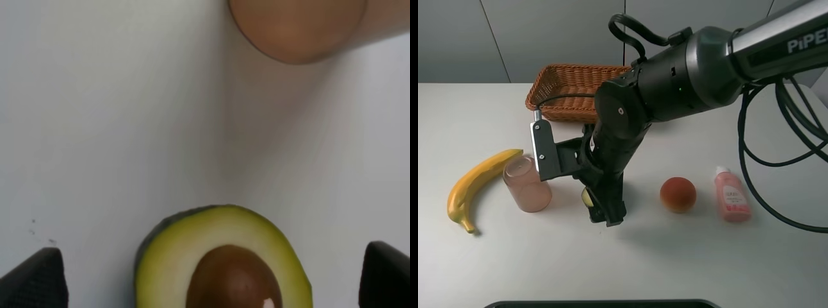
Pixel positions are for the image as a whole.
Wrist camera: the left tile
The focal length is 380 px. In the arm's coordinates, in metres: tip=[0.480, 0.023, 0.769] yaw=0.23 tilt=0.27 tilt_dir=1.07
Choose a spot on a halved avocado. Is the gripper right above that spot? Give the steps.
Halved avocado: pixel (224, 257)
Where the gripper would land: (213, 245)
Gap right in the image ~ 0.003 m
Gap up in the image ~ -0.004 m
Image right, in the arm's axes = (cos(yaw), sin(yaw)) = (cos(0.23), sin(0.23)) = (0.974, 0.228)
Image up, in the arm's axes = (-sin(yaw), cos(yaw)) = (-0.228, 0.974)
Move = gap right * image right + gap up * image up = 0.003 * (0.974, 0.228) + (-0.004) * (-0.228, 0.974) = (0.004, -0.003) m
Target = tip + move = (0.480, 0.023) + (0.004, -0.003) = (0.484, 0.020) m
Distance to move = sqrt(0.004**2 + (-0.003)**2) = 0.005 m
Lined up (within 0.02 m)? 0.005 < 0.02, so yes
